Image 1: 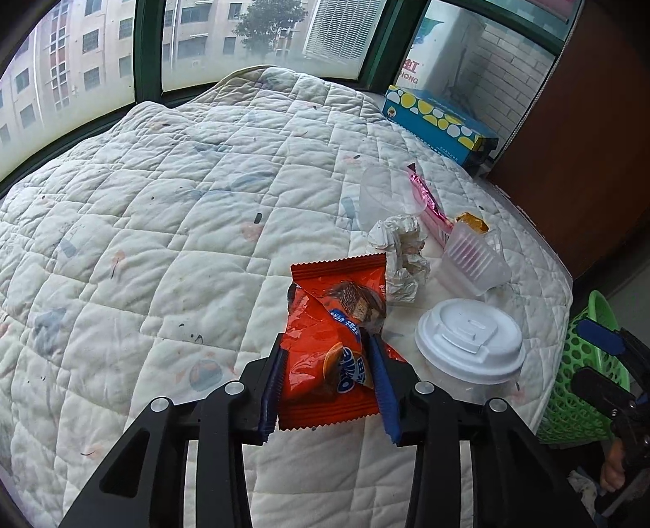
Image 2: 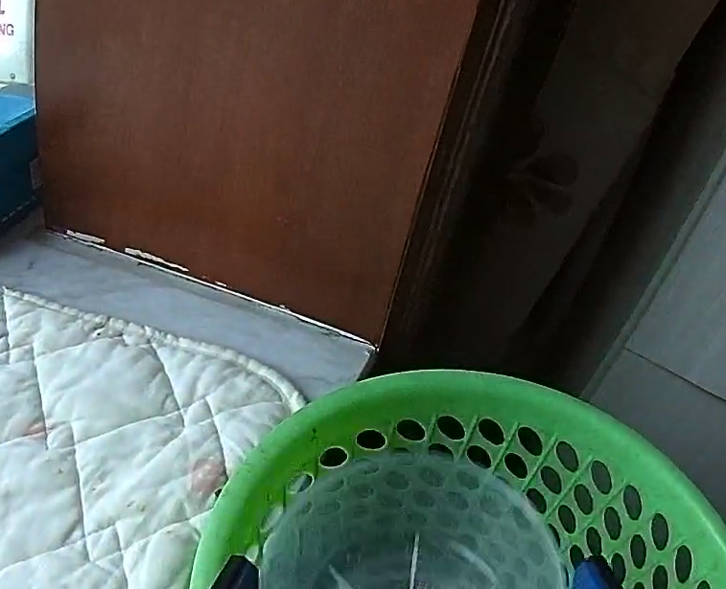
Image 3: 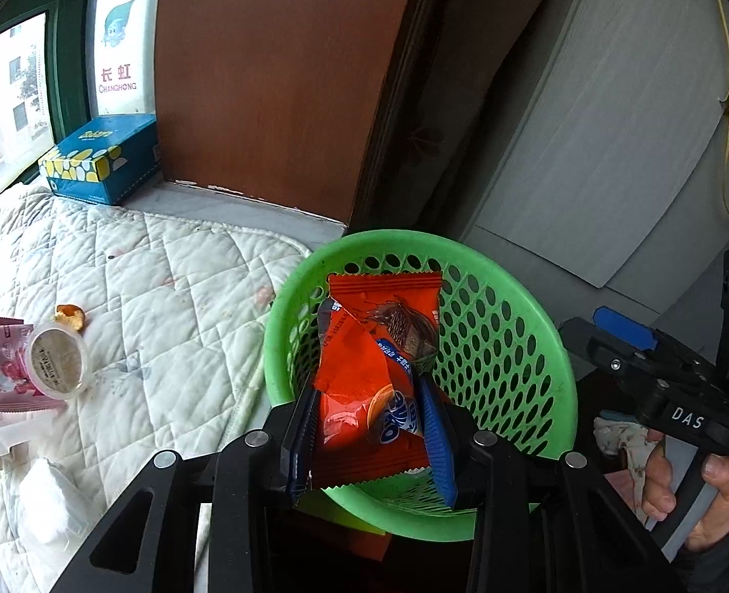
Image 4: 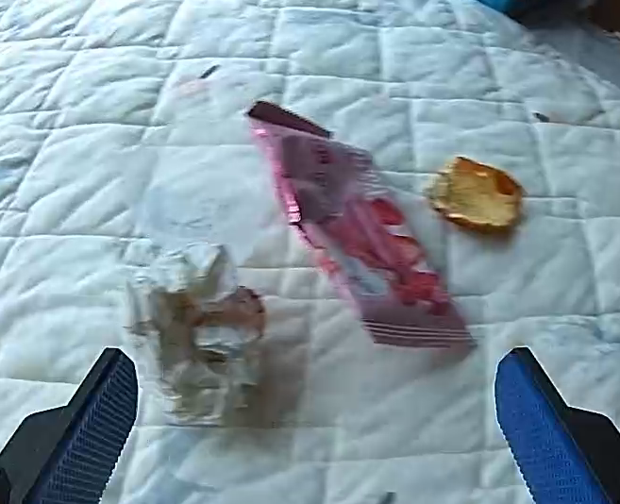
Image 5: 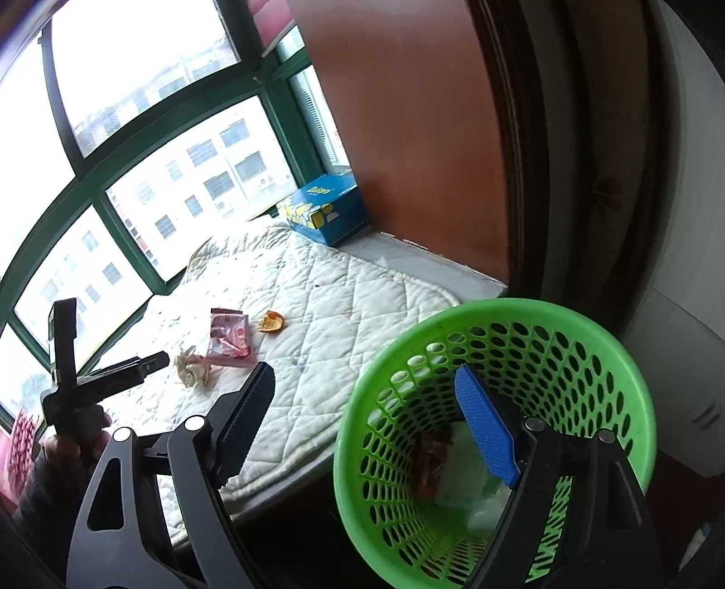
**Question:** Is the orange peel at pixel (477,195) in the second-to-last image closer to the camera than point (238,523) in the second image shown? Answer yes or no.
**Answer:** No.

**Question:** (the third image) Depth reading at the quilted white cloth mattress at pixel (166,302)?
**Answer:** Approx. 256 mm.

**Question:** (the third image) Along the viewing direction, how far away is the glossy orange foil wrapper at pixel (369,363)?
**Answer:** Approx. 109 mm.

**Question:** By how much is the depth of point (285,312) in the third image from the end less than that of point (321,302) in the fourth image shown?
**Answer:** 48 mm.

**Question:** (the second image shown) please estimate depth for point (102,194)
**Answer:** Approx. 405 mm.

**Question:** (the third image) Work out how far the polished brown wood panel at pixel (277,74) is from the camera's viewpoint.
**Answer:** Approx. 253 mm.

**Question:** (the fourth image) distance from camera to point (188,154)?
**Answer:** Approx. 311 mm.

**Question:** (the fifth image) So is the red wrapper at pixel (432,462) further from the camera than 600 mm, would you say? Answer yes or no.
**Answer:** No.

